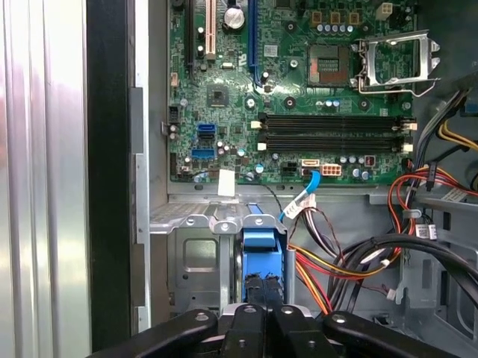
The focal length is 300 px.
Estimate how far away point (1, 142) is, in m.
0.31
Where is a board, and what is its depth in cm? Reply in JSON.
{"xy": [210, 93], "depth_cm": 29.3}
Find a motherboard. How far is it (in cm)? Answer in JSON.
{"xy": [269, 106], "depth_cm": 29.4}
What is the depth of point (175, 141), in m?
0.29
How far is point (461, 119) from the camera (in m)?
0.31
